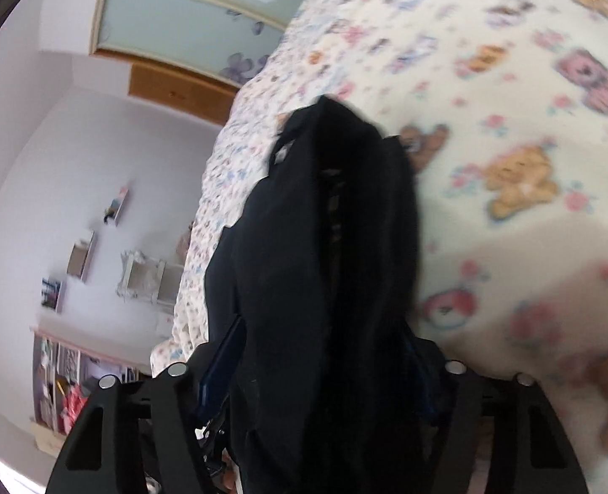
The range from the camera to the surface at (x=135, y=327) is 185.4 cm.
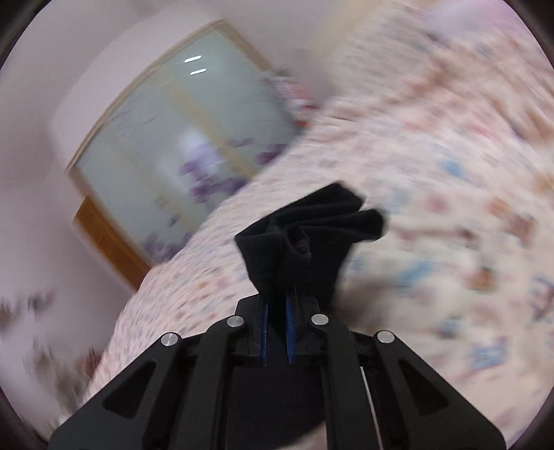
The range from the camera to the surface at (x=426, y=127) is 29.8 cm.
